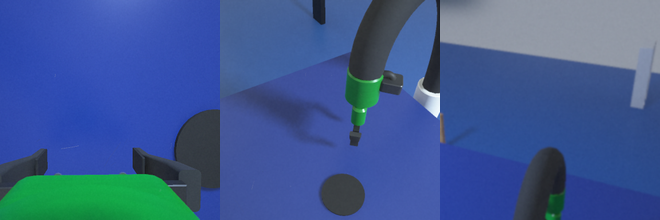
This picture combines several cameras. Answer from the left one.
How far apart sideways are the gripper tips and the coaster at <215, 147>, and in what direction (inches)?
5.6 inches to the right.
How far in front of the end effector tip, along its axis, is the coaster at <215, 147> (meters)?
0.038 meters.
